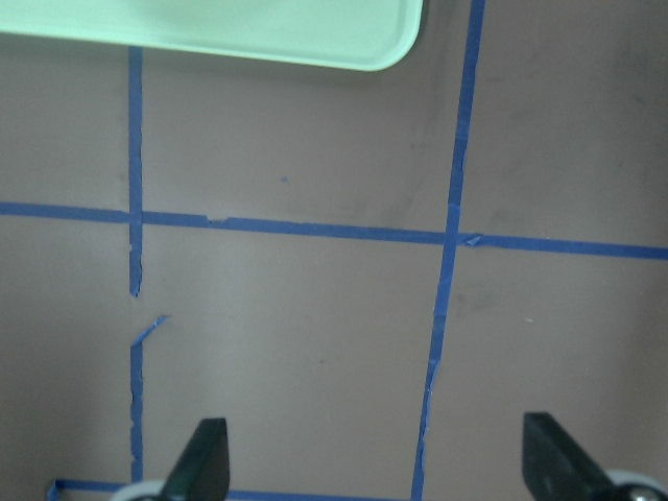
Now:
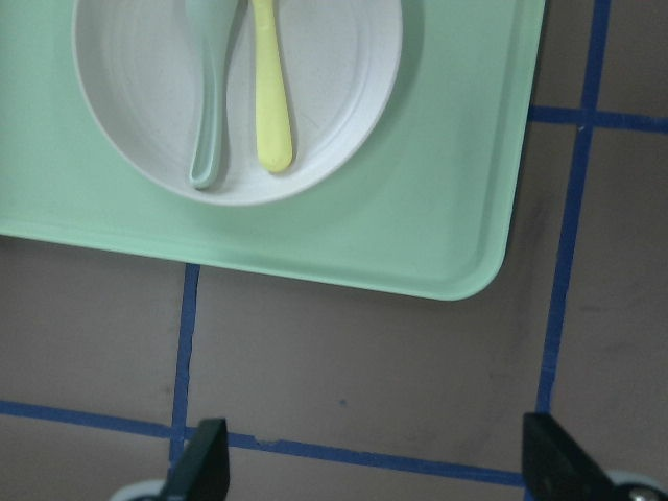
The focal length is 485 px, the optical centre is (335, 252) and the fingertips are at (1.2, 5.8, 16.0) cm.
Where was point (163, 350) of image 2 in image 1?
[114, 139]
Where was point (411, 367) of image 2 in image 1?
[342, 142]
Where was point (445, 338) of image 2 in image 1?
[370, 112]
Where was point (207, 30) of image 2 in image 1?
out of view
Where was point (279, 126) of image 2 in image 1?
out of view
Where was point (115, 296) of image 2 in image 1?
[63, 89]
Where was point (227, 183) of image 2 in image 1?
out of view
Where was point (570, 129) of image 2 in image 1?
out of view
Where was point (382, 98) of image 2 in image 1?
out of view
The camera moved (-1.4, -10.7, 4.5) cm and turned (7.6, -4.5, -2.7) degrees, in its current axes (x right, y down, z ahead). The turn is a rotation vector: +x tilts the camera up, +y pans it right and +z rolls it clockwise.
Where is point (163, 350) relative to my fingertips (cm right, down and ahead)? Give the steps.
Same point in image 1: (114, 139)
Lens distortion: small
With the camera's turn undone = (114, 139) rotated by (-7.6, 4.5, 2.7) degrees = (167, 199)
Parallax in y = 199 - 350 = -151 px
Pixels from centre = 199 - 252 = -53 px
Depth = (focal length · move down - pixels from centre · move ahead) / parallax = (485 · (-10.7) - (-53) · 4.5) / (-151) = (-5189.5 - (-238.5)) / (-151) = -4951 / (-151) = 32.8 cm
Right of the camera = (x - centre x) · depth / focal length = (163 - 335) · 32.8 / 485 = -11.6 cm
Down from the camera = (y - centre y) · depth / focal length = (350 - 252) · 32.8 / 485 = 6.6 cm
From the fingertips = (right, down, depth) - fingertips = (-11.6, 6.6, 32.8) - (1.2, 5.8, 16.0) = (-12.8, 0.8, 16.8) cm
Would the fingertips close on that exact spot? no
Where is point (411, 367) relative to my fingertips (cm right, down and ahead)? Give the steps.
Same point in image 1: (342, 142)
Lens distortion: small
With the camera's turn undone = (342, 142) rotated by (-7.6, 4.5, 2.7) degrees = (383, 209)
Parallax in y = 209 - 367 = -158 px
Pixels from centre = 209 - 252 = -43 px
Depth = (focal length · move down - pixels from centre · move ahead) / parallax = (485 · (-10.7) - (-43) · 4.5) / (-158) = (-5189.5 - (-193.5)) / (-158) = -4996 / (-158) = 31.6 cm
Right of the camera = (x - centre x) · depth / focal length = (411 - 335) · 31.6 / 485 = 5.0 cm
Down from the camera = (y - centre y) · depth / focal length = (367 - 252) · 31.6 / 485 = 7.5 cm
From the fingertips = (right, down, depth) - fingertips = (5.0, 7.5, 31.6) - (1.2, 5.8, 16.0) = (3.8, 1.7, 15.6) cm
Would the fingertips close on that exact spot? no
